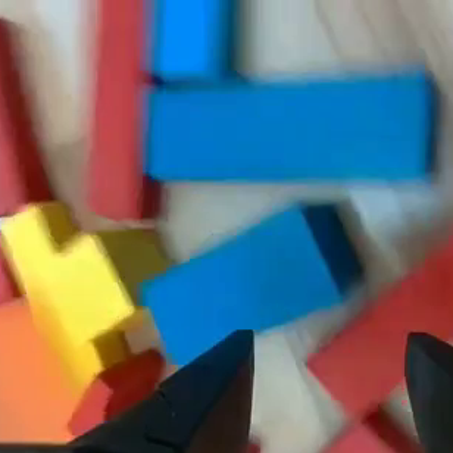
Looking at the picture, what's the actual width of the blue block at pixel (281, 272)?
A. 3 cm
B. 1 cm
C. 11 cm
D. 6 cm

A. 3 cm

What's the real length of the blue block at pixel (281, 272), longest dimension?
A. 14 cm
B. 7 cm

B. 7 cm

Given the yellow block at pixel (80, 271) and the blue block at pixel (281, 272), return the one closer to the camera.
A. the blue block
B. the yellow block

A. the blue block

